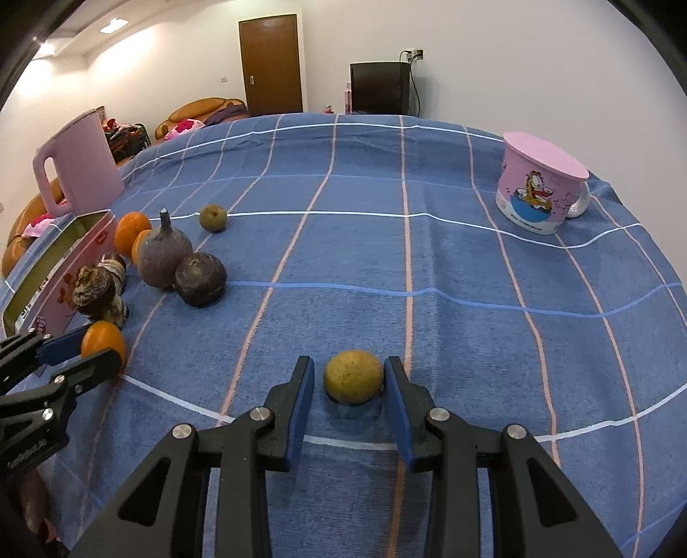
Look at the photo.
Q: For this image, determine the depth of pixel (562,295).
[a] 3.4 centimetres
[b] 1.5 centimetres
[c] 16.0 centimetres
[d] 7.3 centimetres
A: c
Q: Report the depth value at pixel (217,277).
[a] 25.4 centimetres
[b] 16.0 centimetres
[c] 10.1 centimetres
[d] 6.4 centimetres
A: b
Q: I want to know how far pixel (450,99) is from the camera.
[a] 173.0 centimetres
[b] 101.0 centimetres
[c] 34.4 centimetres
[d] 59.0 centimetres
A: b
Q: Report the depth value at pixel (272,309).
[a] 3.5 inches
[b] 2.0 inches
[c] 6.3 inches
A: c
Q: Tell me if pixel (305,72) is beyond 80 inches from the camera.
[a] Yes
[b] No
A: a
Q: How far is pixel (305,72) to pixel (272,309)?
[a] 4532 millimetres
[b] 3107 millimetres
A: a
